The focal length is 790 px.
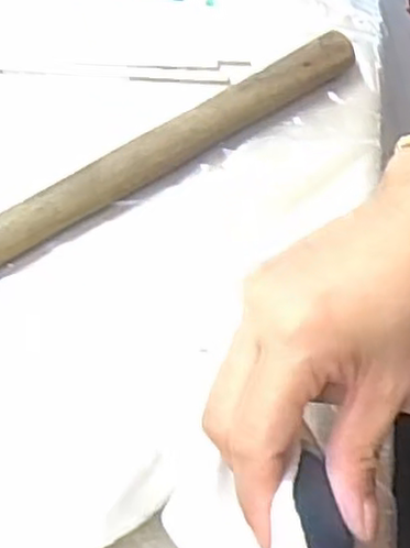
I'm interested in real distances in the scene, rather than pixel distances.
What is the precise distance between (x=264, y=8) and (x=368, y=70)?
0.074 m

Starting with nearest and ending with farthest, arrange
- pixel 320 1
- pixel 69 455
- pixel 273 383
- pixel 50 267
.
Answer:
pixel 273 383 → pixel 69 455 → pixel 50 267 → pixel 320 1

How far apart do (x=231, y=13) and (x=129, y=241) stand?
0.485 feet

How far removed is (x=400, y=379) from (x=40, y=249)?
19.0 cm

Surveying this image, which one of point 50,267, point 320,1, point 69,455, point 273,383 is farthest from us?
point 320,1

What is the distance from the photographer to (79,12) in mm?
454

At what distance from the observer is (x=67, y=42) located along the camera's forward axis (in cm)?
44.5

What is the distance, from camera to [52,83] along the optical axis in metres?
0.439

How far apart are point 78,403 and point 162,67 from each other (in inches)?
7.35

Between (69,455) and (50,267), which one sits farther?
(50,267)

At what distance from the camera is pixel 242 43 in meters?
0.437

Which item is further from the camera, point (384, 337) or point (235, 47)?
point (235, 47)

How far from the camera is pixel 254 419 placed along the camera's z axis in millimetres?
266

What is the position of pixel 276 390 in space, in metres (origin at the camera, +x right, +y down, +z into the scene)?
(0.024, 0.037, 0.264)

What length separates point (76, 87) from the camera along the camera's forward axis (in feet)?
1.445

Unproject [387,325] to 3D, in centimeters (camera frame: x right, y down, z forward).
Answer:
(6.3, 1.7, 27.1)

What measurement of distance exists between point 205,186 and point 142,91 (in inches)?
3.00

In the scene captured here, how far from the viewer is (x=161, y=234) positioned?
1.307 ft

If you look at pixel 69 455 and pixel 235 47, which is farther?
pixel 235 47

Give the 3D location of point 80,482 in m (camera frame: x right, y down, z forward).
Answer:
(-0.050, 0.084, 0.346)

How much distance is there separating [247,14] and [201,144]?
0.097m

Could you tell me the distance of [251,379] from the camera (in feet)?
0.893

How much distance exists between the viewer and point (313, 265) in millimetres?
281
